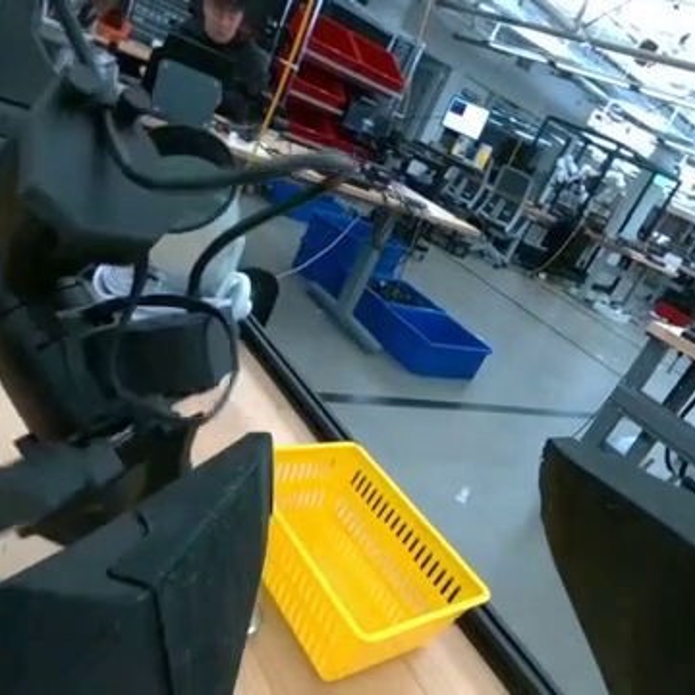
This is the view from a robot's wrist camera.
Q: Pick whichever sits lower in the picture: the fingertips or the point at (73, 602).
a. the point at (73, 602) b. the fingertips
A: a. the point at (73, 602)
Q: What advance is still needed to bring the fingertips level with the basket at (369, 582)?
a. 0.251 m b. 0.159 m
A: a. 0.251 m
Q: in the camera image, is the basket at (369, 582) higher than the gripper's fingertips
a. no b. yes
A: a. no
